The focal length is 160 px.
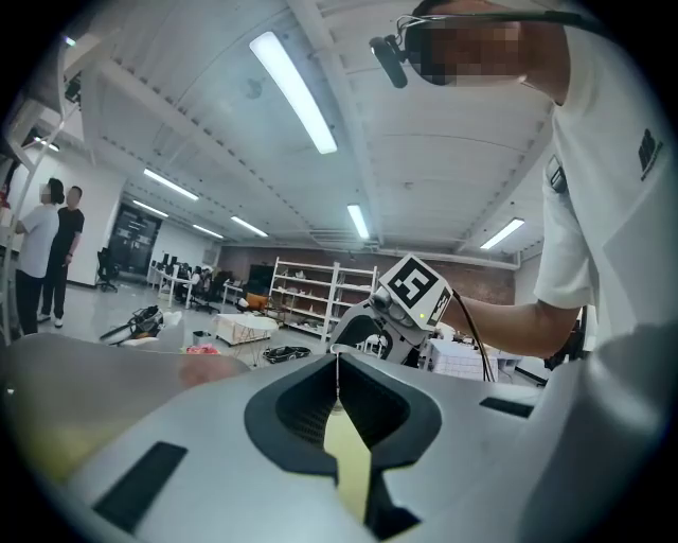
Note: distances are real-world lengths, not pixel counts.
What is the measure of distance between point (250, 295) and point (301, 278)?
1510 mm

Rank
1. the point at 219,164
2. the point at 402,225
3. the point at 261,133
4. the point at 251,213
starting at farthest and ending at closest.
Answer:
the point at 251,213 > the point at 402,225 > the point at 219,164 > the point at 261,133

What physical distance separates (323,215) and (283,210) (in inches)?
37.48

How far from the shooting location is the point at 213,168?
2.18 metres

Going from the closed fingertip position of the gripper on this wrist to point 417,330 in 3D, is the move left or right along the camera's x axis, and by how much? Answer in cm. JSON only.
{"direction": "right", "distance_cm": 10.0}

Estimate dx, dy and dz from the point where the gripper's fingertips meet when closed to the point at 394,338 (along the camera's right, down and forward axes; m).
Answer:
(0.073, 0.039, 0.103)

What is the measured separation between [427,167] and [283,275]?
4461 millimetres

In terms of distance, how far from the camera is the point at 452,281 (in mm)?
3713

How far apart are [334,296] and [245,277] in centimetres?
319.8

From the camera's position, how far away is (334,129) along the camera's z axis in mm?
1492

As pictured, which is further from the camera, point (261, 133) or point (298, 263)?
point (298, 263)

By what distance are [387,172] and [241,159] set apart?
2.32 meters

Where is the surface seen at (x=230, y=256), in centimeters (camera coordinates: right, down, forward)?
(-431.3, -72.5, 573.3)

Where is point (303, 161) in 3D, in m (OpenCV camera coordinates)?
(-0.509, -1.670, 2.071)

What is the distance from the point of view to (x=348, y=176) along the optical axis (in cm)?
227.4

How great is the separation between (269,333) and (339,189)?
10.472 feet

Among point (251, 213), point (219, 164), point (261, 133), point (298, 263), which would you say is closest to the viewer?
point (261, 133)

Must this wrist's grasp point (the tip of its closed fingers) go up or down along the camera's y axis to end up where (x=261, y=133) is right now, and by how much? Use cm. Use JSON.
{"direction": "up", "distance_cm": 188.4}

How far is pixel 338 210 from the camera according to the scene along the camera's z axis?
3.35 meters

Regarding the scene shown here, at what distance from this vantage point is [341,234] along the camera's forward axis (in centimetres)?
431.3

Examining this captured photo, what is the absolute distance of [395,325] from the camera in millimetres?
218

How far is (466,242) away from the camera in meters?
2.99

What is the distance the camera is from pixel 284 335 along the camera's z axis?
3.59 m

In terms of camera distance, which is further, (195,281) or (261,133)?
(195,281)

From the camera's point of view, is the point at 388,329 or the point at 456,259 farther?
the point at 456,259

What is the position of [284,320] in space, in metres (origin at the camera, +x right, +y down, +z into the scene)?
(-1.532, 1.341, 4.384)

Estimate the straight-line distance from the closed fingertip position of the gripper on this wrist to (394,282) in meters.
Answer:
0.14
